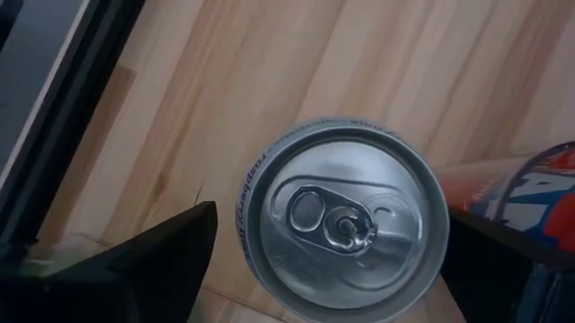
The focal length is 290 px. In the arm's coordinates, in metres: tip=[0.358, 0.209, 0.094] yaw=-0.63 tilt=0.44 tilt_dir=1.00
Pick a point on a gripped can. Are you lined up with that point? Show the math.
Gripped can: pixel (342, 216)
Spot straight below the gripper: (316, 214)
Gap right in the picture: about 0.005 m
Gap up in the picture: about 0.003 m
Picture right, in the arm's axes = (cos(yaw), sin(yaw)) = (cos(-0.63), sin(-0.63)) = (0.808, -0.589)
Picture up, in the arm's axes = (-sin(yaw), cos(yaw)) = (0.589, 0.808)
Move = gap right * picture right + gap up * picture up = 0.005 * (0.808, -0.589) + 0.003 * (0.589, 0.808) = (0.006, -0.001) m
New position = tip + move = (0.358, 0.209) + (0.006, -0.001) = (0.364, 0.208) m
Distance to move = sqrt(0.006^2 + (-0.001)^2) = 0.006 m
Lined up (within 0.02 m)? 0.006 < 0.02, so yes
